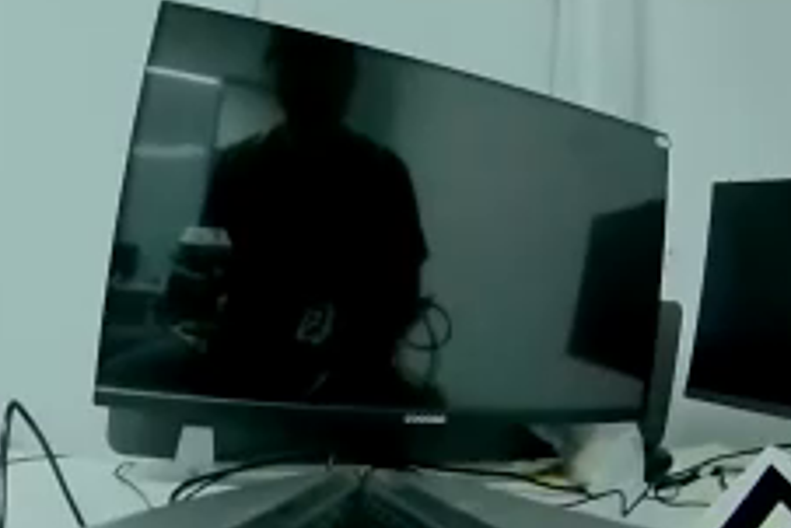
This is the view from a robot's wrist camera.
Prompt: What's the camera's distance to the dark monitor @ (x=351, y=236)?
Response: Approximately 49.0 centimetres.

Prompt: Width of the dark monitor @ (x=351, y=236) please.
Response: Approximately 35.9 centimetres.

